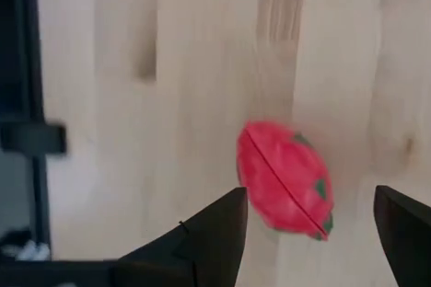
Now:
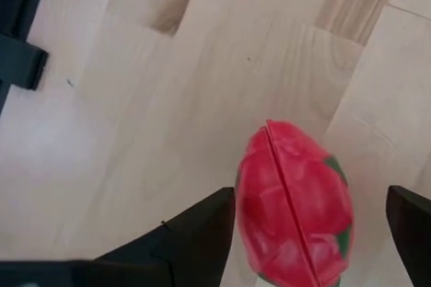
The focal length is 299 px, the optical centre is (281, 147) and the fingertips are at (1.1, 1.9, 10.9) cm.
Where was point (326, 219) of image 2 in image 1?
[305, 179]
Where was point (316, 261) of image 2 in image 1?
[308, 209]
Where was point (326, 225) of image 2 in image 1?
[305, 181]
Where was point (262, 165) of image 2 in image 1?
[251, 157]
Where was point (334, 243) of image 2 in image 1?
[316, 193]
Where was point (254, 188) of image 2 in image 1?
[250, 173]
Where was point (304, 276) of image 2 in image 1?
[304, 221]
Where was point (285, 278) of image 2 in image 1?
[292, 225]
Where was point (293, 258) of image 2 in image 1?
[292, 211]
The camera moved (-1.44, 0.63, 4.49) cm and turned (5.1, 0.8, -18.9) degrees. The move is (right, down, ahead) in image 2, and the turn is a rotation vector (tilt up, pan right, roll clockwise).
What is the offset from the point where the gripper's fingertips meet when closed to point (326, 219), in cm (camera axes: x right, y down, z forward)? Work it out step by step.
Match in image 1: (305, 179)
Lens distortion: small
Corrected for the turn = (305, 179) rotated by (-5.1, -0.8, 18.9) degrees = (285, 211)
Parallax in x = 285 - 326 = -41 px
Pixels from centre = 285 - 281 = 4 px
Depth = (focal length × move right - pixels from centre × move ahead) / parallax = (299 × (-1.44) - 4 × 4.49) / (-41) = (-430.56 - 17.96) / (-41) = -448.52 / (-41) = 10.9 cm
Right of the camera = (x - centre x) × depth / focal length = (326 - 281) × 10.9 / 299 = 1.6 cm
Down from the camera = (y - centre y) × depth / focal length = (219 - 147) × 10.9 / 299 = 2.6 cm
From the fingertips = (right, down, depth) - fingertips = (1.6, 2.6, 10.9) - (1.1, 1.9, 10.9) = (0.5, 0.7, 0.0) cm
Between the fingers? yes
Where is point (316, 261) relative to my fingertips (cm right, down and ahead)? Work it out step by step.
Match in image 1: (308, 209)
Lens distortion: small
Corrected for the turn = (308, 209) rotated by (-5.1, -0.8, 18.9) degrees = (278, 242)
Parallax in x = 278 - 316 = -38 px
Pixels from centre = 278 - 281 = -3 px
Depth = (focal length × move right - pixels from centre × move ahead) / parallax = (299 × (-1.44) - (-3) × 4.49) / (-38) = (-430.56 - (-13.47)) / (-38) = -417.09 / (-38) = 11.0 cm
Right of the camera = (x - centre x) × depth / focal length = (316 - 281) × 11.0 / 299 = 1.3 cm
Down from the camera = (y - centre y) × depth / focal length = (261 - 147) × 11.0 / 299 = 4.2 cm
From the fingertips = (right, down, depth) - fingertips = (1.3, 4.2, 11.0) - (1.1, 1.9, 10.9) = (0.2, 2.3, 0.1) cm
Between the fingers? no
